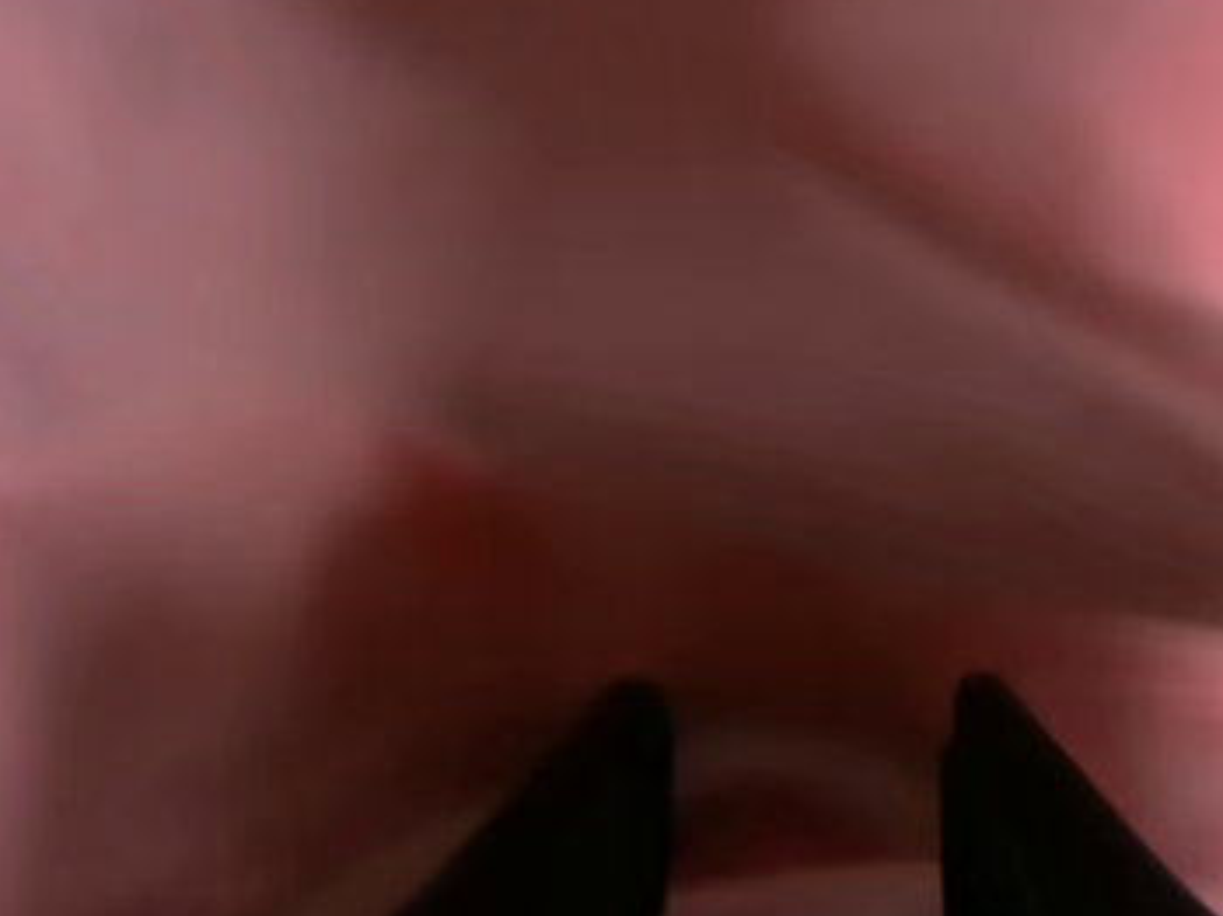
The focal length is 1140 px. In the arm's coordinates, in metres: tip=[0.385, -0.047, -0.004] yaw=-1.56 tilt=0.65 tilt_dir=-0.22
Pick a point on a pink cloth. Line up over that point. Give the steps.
Pink cloth: pixel (794, 204)
Where the gripper would land: (772, 730)
Error right in the picture ≈ 0.000 m
Error up in the picture ≈ 0.044 m
Picture right, in the arm's axes = (cos(yaw), sin(yaw)) = (cos(-1.56), sin(-1.56)) = (0.011, -1.000)
Picture up, in the arm's axes = (-sin(yaw), cos(yaw)) = (1.000, 0.011)
Move = error right × picture right + error up × picture up = 0.000 × (0.011, -1.000) + 0.044 × (1.000, 0.011) = (0.044, 0.000) m
Goal = tip + move = (0.385, -0.047) + (0.044, 0.000) = (0.429, -0.047) m
Distance to move = √(0.044² + 0.000²) = 0.044 m
Lined up to begin with (within 0.02 m)? 0.044 ≥ 0.02, so no
